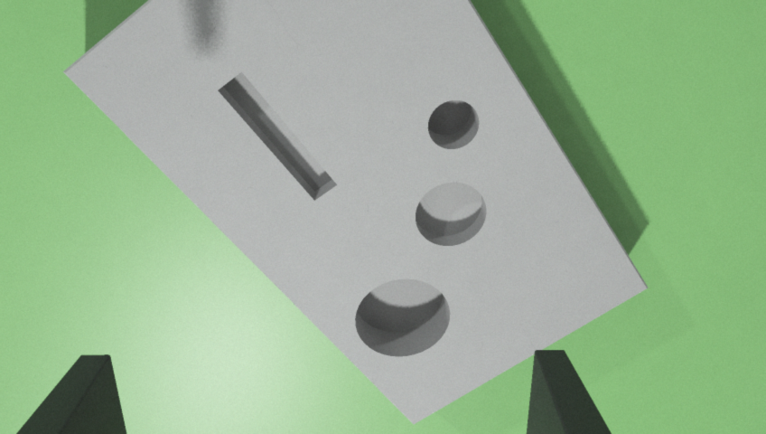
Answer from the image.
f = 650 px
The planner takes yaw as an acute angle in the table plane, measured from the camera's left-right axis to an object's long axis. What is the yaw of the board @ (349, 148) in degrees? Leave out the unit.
55
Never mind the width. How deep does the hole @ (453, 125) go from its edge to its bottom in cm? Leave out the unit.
1
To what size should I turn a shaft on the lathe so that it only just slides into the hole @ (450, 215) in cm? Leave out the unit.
2
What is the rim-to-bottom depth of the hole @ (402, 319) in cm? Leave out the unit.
1
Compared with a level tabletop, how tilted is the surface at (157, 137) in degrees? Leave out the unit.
0
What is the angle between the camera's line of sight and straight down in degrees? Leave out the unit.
28
